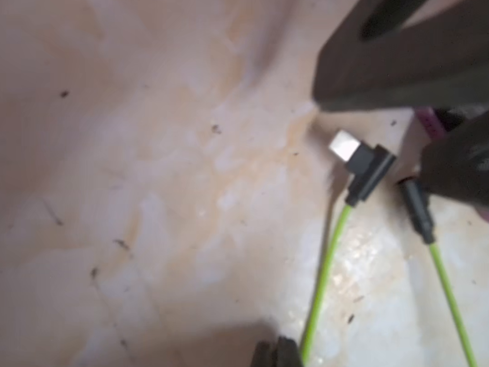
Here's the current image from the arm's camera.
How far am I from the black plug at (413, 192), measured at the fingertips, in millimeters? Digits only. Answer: 69
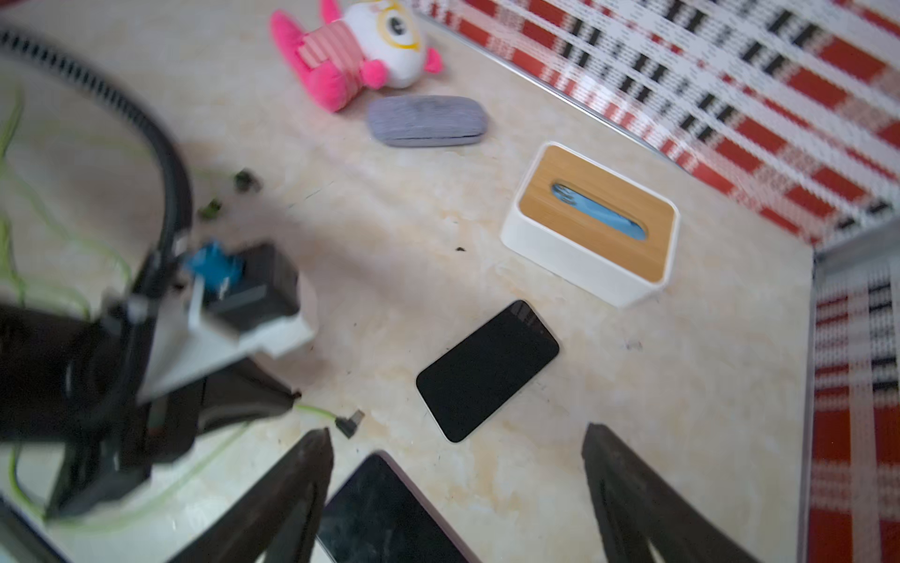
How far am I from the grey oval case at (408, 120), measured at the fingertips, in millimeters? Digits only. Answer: 389
